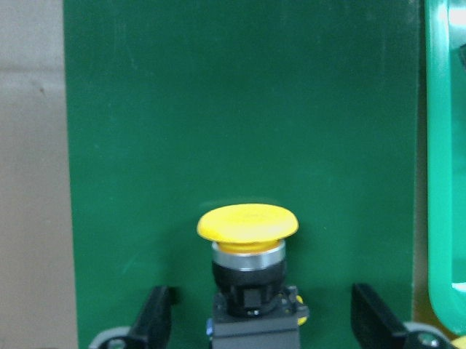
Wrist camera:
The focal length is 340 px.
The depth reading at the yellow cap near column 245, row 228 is 12.3 centimetres.
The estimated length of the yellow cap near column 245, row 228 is 3.9 centimetres.
